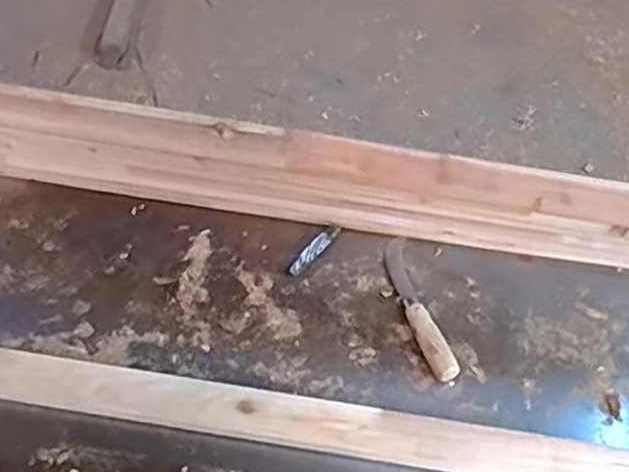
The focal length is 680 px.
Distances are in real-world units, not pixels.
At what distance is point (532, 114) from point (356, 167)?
1.446m

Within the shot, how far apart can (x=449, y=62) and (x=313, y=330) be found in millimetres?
1576

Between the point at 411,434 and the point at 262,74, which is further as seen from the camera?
the point at 262,74

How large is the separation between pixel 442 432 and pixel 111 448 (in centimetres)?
30.8

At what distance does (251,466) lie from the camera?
63.8cm

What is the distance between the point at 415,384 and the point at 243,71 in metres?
1.524

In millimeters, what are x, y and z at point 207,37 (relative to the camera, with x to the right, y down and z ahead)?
(-326, -606, 2093)

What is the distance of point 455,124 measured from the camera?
194.1 cm

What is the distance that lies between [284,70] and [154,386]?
5.098 feet

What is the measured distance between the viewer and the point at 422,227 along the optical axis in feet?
2.527

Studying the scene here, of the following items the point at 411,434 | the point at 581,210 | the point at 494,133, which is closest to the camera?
the point at 411,434

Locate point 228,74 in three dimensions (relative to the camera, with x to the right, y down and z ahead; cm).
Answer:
(-25.4, -47.8, 203.0)

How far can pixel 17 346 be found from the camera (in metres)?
0.694

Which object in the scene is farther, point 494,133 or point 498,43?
point 498,43

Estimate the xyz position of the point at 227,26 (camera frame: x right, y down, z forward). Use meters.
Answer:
(-0.272, -0.655, 2.143)

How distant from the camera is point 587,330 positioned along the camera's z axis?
0.729m

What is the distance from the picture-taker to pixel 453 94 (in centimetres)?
200.8

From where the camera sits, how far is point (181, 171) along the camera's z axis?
760 mm

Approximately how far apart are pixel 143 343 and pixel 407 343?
0.895ft

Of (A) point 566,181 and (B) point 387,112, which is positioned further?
(B) point 387,112

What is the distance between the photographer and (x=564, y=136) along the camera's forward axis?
1.953 meters

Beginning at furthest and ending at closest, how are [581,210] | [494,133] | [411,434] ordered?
[494,133] → [581,210] → [411,434]

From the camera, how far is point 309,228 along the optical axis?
0.788m
